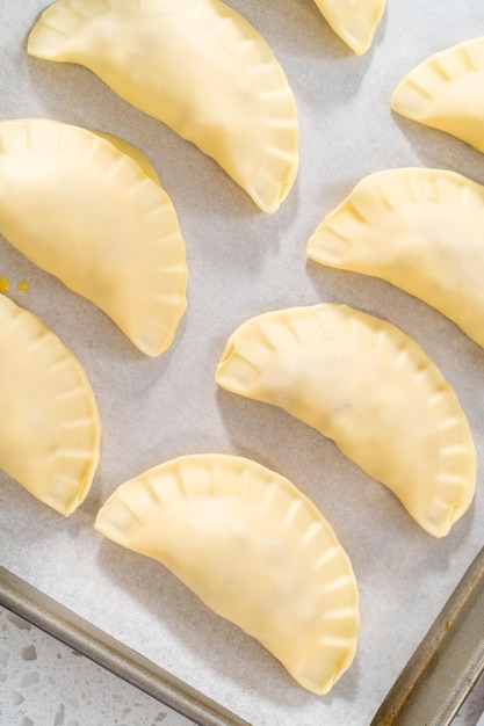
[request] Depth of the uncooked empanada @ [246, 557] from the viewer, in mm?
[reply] 577 millimetres
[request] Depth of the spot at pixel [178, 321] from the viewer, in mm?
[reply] 587 millimetres
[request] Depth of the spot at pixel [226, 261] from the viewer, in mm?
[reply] 594 millimetres
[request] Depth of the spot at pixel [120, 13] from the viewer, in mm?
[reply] 581 millimetres
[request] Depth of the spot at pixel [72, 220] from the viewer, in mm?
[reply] 572 millimetres
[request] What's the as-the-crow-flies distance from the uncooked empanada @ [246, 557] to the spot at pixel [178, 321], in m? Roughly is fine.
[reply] 0.10 metres
